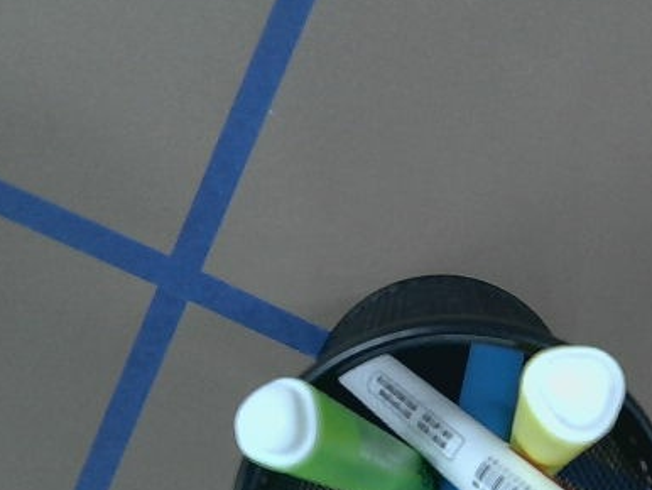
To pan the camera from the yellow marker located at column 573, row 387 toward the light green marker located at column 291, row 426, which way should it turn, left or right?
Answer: left
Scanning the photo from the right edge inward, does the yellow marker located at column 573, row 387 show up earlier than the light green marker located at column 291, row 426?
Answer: yes
